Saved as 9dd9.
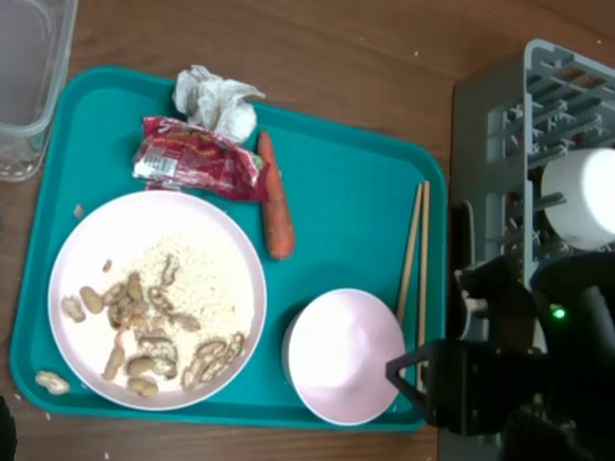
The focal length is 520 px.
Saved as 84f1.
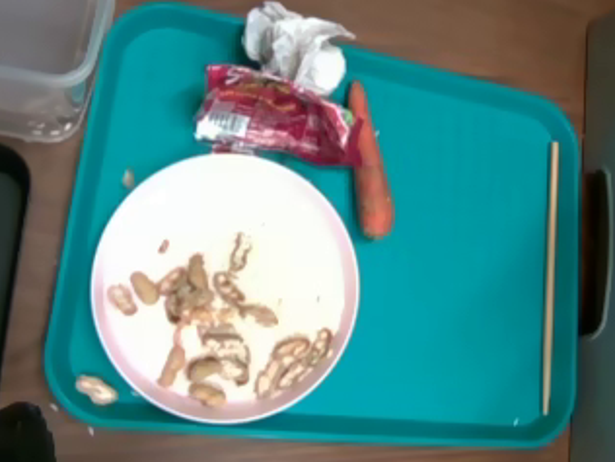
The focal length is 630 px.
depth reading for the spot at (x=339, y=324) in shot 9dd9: 502 millimetres
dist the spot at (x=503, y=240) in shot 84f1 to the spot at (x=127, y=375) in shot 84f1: 321 millimetres
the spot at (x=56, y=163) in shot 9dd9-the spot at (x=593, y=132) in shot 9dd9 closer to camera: The spot at (x=56, y=163) in shot 9dd9
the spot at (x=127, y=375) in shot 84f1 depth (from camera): 423 millimetres
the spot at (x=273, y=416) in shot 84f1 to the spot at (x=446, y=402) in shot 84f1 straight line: 142 millimetres
